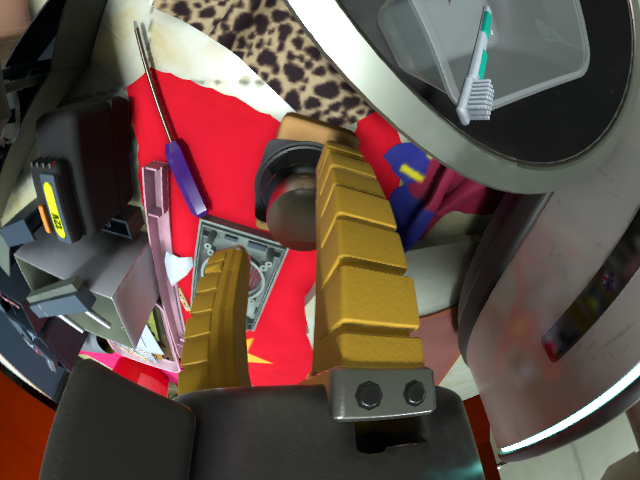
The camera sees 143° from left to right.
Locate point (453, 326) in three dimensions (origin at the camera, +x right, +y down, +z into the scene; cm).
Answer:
(21.0, 13.6, 35.2)

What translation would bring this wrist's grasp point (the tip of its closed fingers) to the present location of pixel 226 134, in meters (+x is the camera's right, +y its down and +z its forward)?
(-0.072, -0.090, 0.052)

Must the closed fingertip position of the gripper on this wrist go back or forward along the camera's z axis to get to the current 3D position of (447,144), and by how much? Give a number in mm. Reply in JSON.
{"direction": "back", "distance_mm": 60}

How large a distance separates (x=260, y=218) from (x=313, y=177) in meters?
0.070

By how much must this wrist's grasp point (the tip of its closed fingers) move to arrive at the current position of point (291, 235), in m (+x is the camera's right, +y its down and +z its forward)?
(-0.012, -0.005, 0.022)

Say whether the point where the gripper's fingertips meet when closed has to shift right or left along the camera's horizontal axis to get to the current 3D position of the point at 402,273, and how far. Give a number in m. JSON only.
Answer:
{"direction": "right", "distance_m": 0.025}

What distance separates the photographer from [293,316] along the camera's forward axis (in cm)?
33.6

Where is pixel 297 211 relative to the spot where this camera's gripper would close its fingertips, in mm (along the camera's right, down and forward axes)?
(-7, -19, 12)

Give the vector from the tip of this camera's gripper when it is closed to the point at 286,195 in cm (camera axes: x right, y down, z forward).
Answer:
(-1.3, -2.7, 0.5)

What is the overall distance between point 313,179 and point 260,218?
7.2 centimetres

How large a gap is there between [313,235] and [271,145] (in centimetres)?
7.2

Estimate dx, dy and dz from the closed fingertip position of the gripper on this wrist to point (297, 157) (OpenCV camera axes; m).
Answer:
(-0.009, -0.058, 0.028)

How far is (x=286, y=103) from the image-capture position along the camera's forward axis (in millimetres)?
184

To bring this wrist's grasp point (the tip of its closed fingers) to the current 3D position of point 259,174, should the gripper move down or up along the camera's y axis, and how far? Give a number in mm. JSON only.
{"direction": "up", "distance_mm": 50}

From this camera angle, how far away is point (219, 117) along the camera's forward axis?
0.597ft

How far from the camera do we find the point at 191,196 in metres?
0.206

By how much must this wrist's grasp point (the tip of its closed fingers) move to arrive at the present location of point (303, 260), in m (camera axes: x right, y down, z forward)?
(-0.011, 0.021, 0.137)

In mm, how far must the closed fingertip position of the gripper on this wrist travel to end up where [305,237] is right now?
24

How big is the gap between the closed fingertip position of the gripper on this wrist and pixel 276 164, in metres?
0.074

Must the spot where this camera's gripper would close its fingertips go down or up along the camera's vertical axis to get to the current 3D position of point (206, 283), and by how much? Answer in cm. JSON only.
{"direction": "down", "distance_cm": 2.0}
